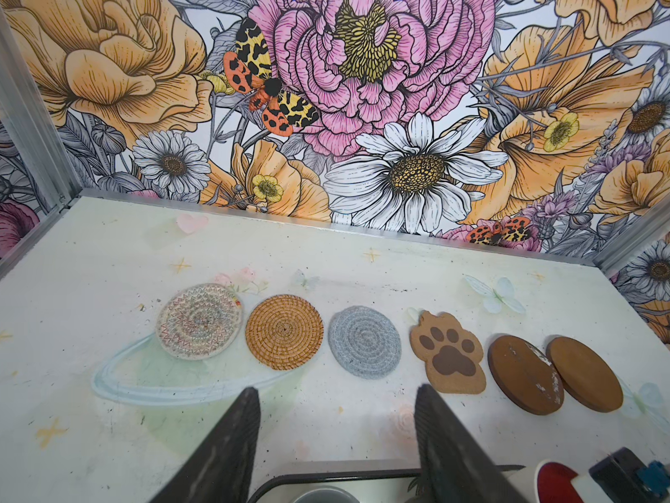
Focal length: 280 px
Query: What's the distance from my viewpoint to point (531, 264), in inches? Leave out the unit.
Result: 24.9
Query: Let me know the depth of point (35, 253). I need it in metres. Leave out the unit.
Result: 0.412
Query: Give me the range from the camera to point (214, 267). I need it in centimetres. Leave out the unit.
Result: 45.6
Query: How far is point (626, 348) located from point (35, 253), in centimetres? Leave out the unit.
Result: 99.1
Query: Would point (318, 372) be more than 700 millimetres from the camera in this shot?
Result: No.
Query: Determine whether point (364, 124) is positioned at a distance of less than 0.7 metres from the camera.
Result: Yes.
